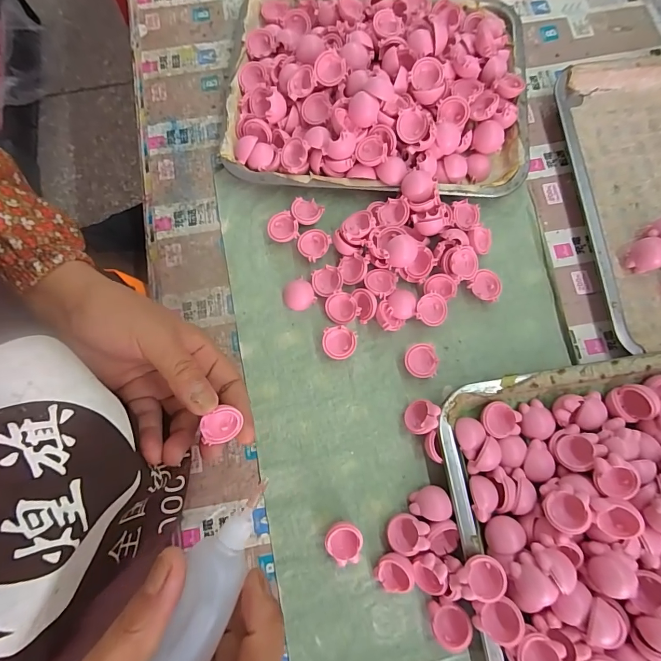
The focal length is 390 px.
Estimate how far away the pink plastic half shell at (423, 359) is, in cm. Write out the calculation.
Edge pixels: (421, 343), (421, 379)
Physical size ≈ 3.3 cm
Apparent size = 379 − 343 = 36 px
Distance = focal length × physical size / apparent size = 390 × 3.3 / 36 = 35.8 cm
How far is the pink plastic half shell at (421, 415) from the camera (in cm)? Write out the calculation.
Edge pixels: (403, 417), (439, 417)
Physical size ≈ 3.1 cm
Apparent size = 439 − 403 = 36 px
Distance = focal length × physical size / apparent size = 390 × 3.1 / 36 = 33.6 cm
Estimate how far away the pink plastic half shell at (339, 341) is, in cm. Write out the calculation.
Edge pixels: (321, 343), (357, 343)
Physical size ≈ 3.2 cm
Apparent size = 357 − 321 = 36 px
Distance = focal length × physical size / apparent size = 390 × 3.2 / 36 = 34.7 cm
